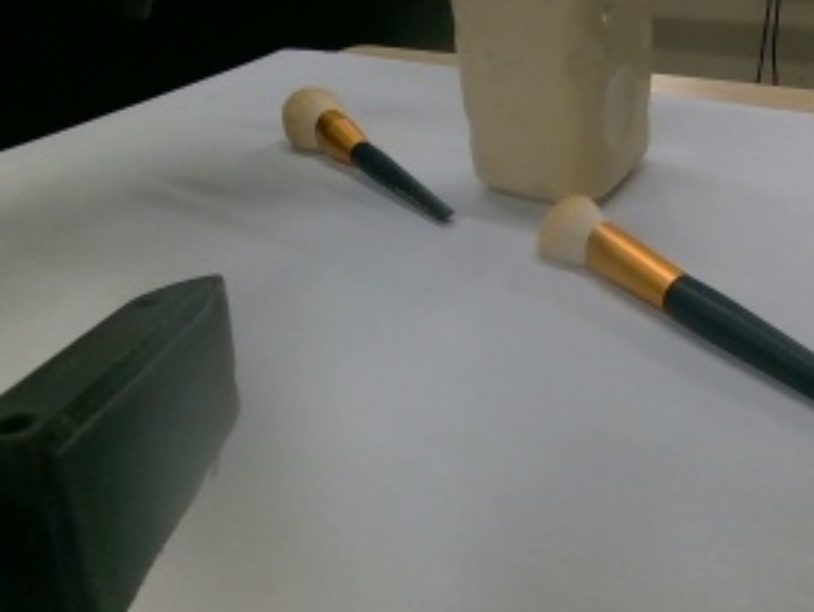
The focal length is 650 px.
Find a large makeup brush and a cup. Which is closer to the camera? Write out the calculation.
Large makeup brush: at (322, 129), depth ≈ 42.0 cm
Cup: at (554, 10), depth ≈ 27.8 cm
Comparison: 27.8 < 42.0
Closer: cup
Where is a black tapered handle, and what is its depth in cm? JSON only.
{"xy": [699, 307], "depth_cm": 23.7}
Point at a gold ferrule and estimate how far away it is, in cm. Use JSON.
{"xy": [619, 259], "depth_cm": 26.6}
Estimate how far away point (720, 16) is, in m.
1.446
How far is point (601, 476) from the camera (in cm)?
19.6
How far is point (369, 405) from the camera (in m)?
0.234
